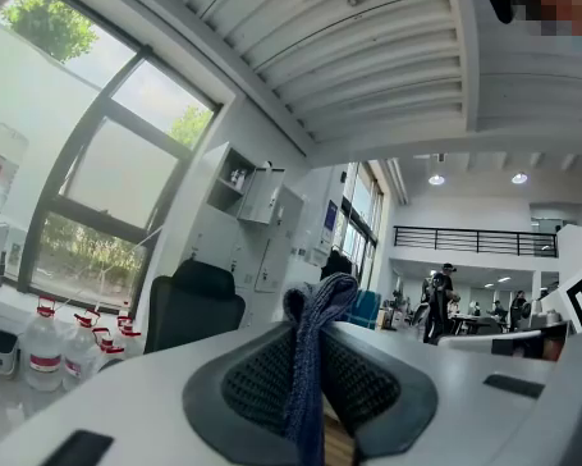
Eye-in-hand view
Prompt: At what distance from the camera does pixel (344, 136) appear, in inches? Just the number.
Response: 90.8

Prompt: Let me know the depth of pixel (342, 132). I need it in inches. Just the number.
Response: 89.5

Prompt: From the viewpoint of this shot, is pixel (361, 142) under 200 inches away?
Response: yes

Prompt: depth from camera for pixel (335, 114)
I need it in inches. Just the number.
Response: 79.5

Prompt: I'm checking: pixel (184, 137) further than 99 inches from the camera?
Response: no

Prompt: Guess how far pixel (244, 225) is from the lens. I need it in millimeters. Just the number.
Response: 1398

